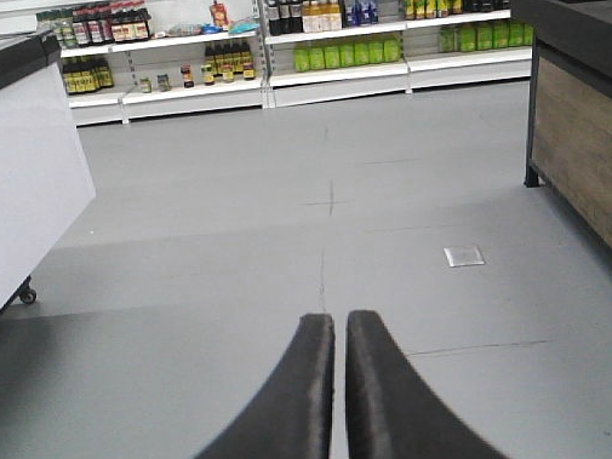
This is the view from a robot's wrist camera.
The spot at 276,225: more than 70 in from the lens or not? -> yes
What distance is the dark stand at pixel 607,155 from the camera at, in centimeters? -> Its depth is about 160.3 cm.
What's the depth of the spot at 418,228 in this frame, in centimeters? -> 218.7 cm, roughly.
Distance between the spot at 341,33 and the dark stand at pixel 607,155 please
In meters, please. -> Estimated: 2.469 m.
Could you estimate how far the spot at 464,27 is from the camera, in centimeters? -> That's 385.4 cm.
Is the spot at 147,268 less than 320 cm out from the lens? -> yes
